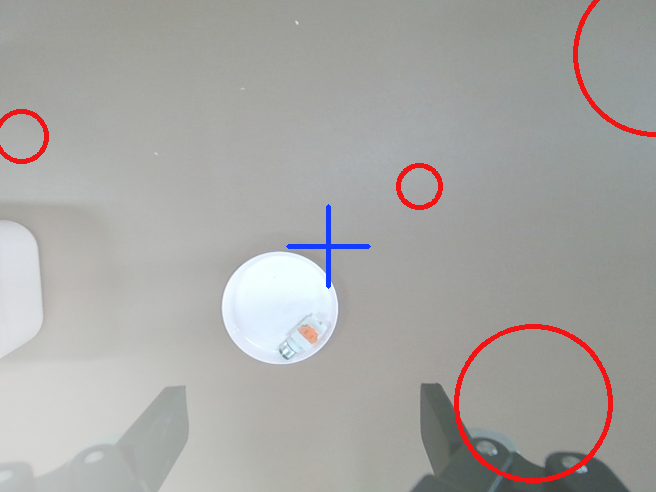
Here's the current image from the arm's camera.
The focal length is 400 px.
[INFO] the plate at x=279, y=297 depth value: 25 in
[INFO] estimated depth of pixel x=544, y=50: 24 in
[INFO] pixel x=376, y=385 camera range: 26 in
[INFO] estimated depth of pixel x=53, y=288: 25 in
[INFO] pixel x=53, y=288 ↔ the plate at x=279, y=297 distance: 14 in
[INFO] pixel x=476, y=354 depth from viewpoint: 26 in
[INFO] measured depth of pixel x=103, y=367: 26 in
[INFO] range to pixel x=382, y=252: 25 in
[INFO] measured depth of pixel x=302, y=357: 25 in
